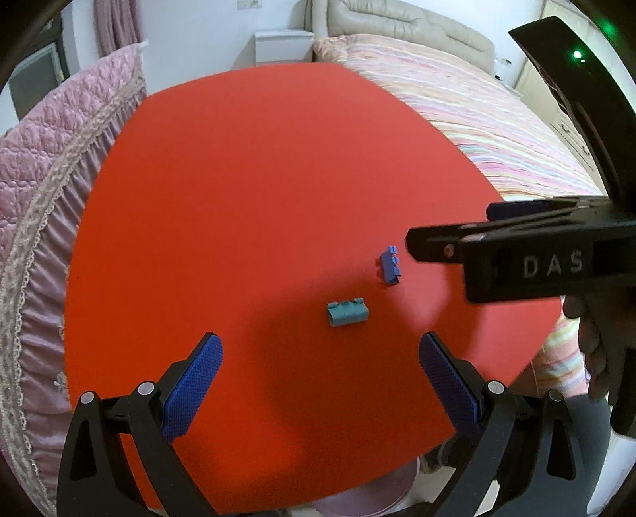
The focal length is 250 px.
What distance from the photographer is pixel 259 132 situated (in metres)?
0.267

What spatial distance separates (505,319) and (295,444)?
0.648ft

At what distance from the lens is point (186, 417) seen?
68 mm

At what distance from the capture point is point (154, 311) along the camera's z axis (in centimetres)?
15.1

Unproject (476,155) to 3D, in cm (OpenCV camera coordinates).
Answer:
(32.8, -24.1, 40.0)

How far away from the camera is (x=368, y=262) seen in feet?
0.613

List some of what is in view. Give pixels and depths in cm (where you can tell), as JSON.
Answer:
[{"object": "red table", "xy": [247, 191], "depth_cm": 21.4}, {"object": "striped bed", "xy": [496, 119], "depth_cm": 61.9}, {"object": "pink waste bin", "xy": [381, 496]}, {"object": "pink quilted cover", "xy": [35, 207]}]

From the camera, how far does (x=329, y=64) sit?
472mm

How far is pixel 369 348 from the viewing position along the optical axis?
15.5 centimetres

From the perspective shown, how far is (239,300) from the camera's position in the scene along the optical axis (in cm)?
16.3

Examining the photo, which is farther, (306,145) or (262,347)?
(306,145)

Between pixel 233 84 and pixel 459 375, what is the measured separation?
22.00 inches

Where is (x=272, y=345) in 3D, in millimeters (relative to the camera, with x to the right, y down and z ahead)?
(-31, 49, 150)

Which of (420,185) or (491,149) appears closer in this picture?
(420,185)

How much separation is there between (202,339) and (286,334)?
0.065 m

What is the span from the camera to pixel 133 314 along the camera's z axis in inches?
5.80

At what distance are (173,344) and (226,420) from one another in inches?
2.51

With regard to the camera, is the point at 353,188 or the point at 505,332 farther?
the point at 353,188
